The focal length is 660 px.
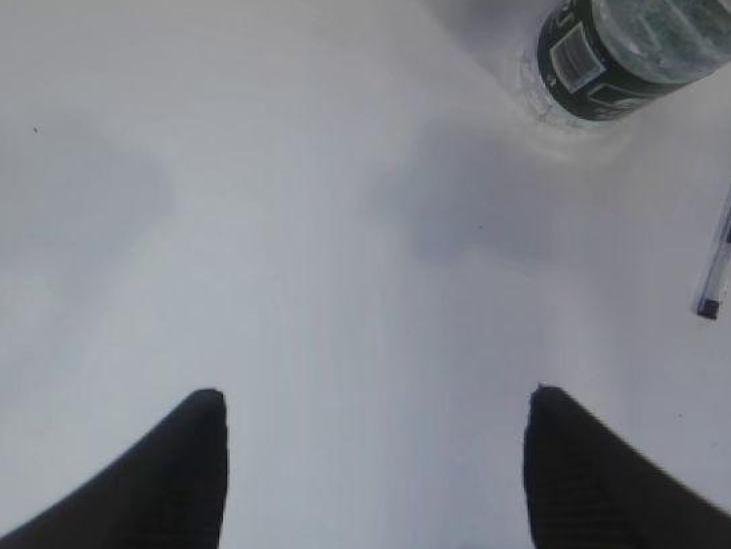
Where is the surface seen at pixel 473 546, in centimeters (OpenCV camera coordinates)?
(5.0, 12.7, 31.1)

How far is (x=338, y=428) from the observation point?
0.997ft

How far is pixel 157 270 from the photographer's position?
0.295 metres

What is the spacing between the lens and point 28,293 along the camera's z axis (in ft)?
0.947

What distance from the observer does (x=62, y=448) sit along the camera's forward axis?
0.289m

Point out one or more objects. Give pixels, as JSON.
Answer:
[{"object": "green-labelled clear water bottle", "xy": [632, 38]}]

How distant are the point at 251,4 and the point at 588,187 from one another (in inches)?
7.19

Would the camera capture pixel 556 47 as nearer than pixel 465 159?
Yes

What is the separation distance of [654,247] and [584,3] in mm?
134

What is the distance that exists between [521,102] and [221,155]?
0.480 ft

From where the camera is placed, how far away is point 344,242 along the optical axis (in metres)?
0.306

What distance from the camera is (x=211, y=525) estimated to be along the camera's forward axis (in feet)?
0.361

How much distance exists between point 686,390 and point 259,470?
0.210 meters

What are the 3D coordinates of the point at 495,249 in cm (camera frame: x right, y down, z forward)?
(6.2, -1.2, 31.6)

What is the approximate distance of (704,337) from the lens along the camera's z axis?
0.329 m

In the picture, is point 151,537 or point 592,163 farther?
point 592,163

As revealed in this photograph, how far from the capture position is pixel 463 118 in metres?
0.315

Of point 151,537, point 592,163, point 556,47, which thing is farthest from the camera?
point 592,163
